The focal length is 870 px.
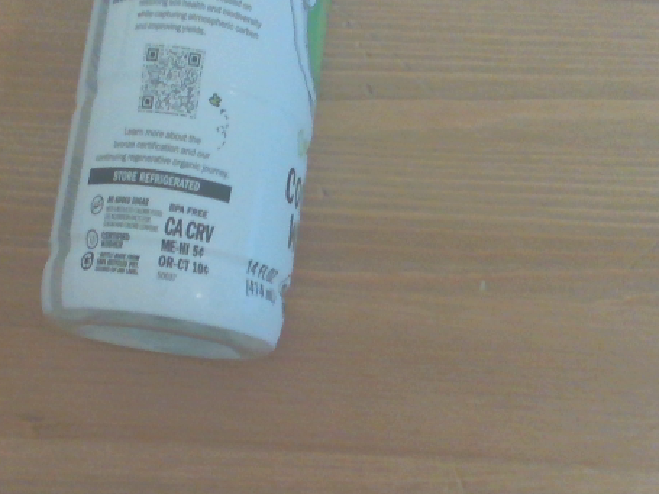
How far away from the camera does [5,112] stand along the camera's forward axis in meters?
0.251

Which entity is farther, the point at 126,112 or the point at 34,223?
the point at 34,223

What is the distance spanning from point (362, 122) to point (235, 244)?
74 millimetres

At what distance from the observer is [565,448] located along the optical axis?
0.236 m

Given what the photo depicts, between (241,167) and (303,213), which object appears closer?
(241,167)

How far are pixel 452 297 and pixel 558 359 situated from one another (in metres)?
0.033

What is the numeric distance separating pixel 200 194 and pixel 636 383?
0.427ft

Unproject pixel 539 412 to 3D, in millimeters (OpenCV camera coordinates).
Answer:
(56, 45, 238)

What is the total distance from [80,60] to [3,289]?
0.232 ft

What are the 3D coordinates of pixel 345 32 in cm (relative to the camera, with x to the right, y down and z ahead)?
(0.5, -6.3, 26.1)

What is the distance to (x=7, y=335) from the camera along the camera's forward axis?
0.237 metres

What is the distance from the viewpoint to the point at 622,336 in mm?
244

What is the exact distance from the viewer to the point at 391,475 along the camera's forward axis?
233mm

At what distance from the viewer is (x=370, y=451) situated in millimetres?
234

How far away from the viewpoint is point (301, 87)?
215 mm

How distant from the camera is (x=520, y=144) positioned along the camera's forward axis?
25.5cm

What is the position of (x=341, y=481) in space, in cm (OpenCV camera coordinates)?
(0.3, 6.3, 23.2)

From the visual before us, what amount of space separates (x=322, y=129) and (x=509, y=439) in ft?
0.330

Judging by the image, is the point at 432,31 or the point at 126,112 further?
the point at 432,31

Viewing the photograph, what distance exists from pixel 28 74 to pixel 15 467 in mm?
112

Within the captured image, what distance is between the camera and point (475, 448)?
23.5 cm
